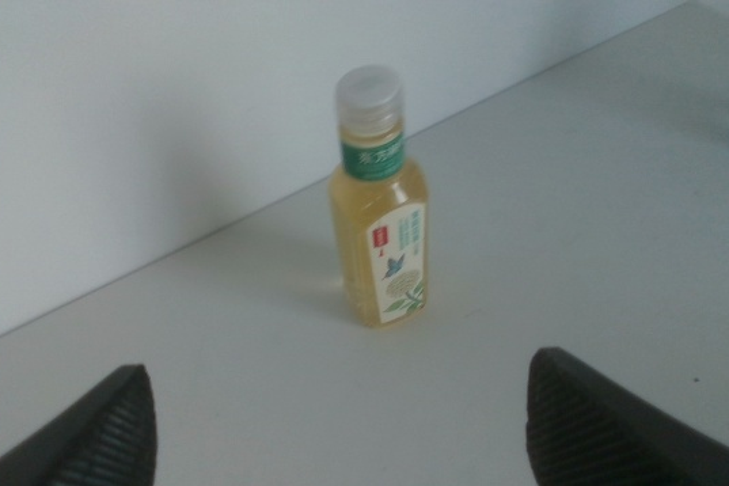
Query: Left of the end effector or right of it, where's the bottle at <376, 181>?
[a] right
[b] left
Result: a
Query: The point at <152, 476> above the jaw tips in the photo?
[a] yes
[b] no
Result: b
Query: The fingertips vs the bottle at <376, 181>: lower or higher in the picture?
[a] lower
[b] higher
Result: a
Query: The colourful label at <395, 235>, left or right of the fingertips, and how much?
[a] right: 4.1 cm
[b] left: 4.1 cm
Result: a
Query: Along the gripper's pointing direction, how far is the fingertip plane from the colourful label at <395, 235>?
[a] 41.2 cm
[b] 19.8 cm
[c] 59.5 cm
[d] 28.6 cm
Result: d
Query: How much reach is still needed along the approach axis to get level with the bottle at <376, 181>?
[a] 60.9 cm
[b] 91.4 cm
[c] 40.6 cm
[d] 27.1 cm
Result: d
